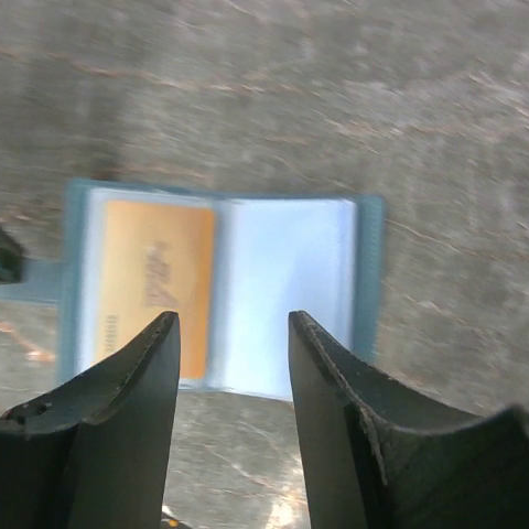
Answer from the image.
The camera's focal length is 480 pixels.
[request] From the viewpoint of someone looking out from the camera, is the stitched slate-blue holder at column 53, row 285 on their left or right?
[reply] Left
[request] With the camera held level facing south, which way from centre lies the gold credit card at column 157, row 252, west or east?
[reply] East
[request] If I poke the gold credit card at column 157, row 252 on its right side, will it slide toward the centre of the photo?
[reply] No
